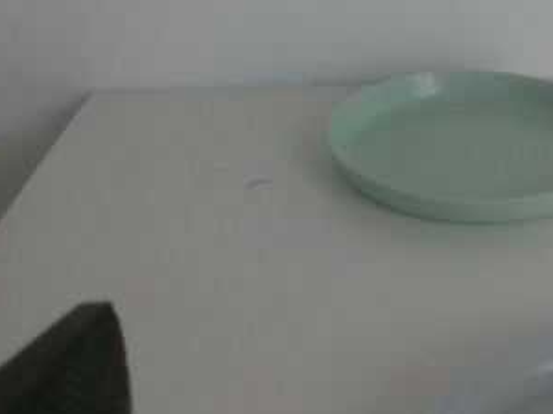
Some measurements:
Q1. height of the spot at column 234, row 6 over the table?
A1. 6.6 cm

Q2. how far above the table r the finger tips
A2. 17.2 cm

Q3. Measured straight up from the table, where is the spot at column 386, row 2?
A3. 6.6 cm

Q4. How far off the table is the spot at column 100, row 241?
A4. 0.0 cm

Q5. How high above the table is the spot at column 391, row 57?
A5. 2.0 cm

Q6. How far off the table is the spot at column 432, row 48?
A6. 2.7 cm

